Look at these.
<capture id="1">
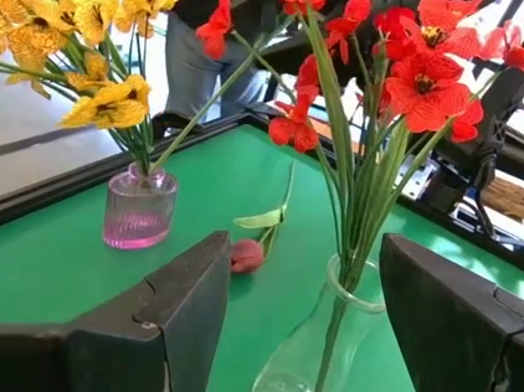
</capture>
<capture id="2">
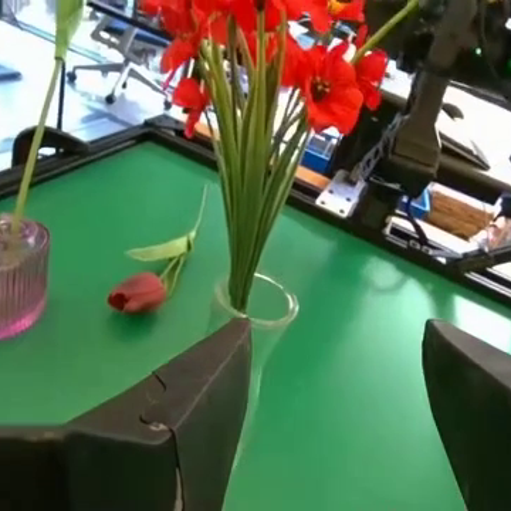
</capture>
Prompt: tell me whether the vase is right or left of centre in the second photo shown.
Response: left

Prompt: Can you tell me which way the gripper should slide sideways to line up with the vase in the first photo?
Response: left

